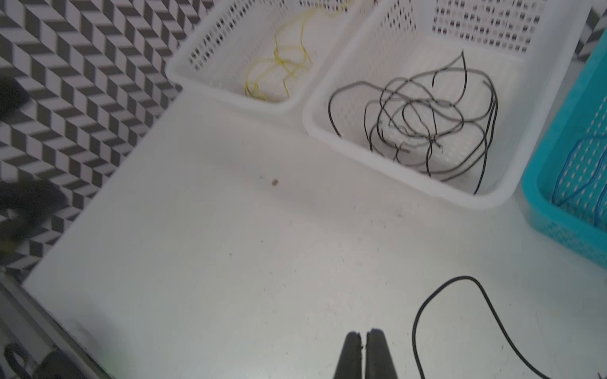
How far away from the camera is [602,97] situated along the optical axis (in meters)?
0.301

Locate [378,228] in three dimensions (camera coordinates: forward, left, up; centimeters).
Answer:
(37.1, -11.1, -5.4)

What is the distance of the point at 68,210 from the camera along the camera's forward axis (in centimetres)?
60.1

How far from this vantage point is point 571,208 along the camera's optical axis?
27.3 centimetres

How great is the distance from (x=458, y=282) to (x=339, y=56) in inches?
12.74

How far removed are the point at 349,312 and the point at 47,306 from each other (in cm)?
52.1

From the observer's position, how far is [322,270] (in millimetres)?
381

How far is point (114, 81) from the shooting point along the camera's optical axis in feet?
1.953

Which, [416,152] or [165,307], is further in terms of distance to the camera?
[165,307]

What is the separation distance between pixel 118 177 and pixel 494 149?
2.300ft

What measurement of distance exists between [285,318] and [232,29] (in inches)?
20.15

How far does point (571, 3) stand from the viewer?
11.05 inches

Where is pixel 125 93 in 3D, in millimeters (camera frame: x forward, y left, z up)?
(615, 347, 181)

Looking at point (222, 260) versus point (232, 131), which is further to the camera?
point (232, 131)

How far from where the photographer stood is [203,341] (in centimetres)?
39.8

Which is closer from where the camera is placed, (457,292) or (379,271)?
(457,292)

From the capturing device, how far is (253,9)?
1.912ft
